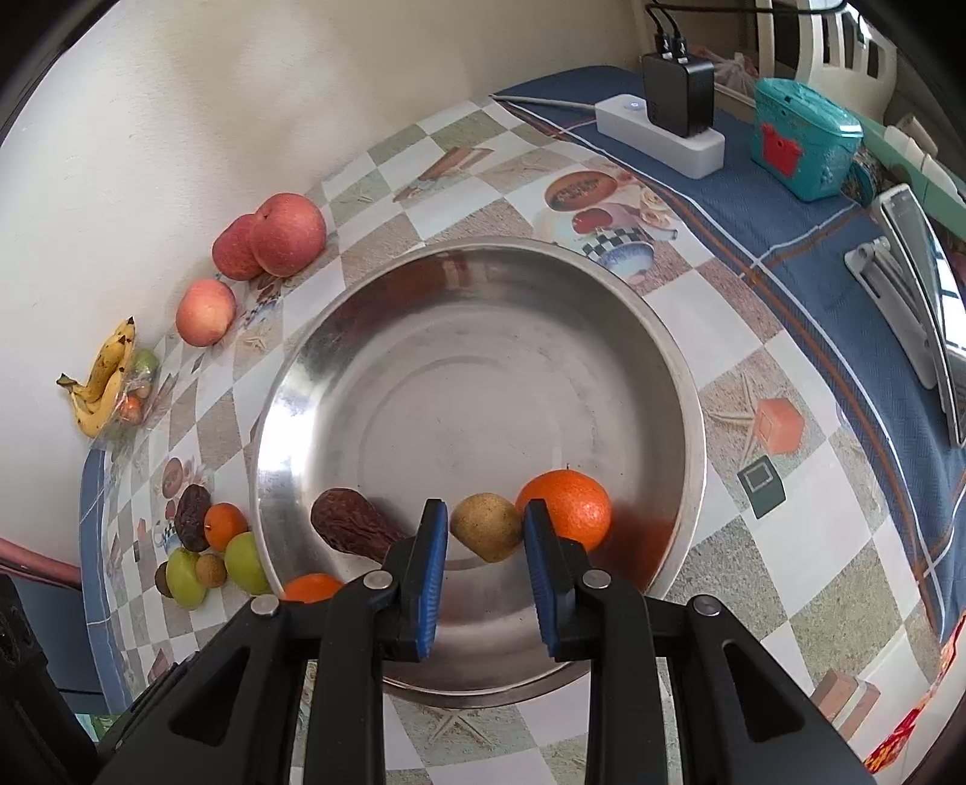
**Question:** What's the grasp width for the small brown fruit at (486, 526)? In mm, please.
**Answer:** 26 millimetres

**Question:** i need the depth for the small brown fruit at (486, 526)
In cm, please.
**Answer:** 12.3 centimetres

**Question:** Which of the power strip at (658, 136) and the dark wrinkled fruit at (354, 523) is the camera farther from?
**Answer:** The power strip

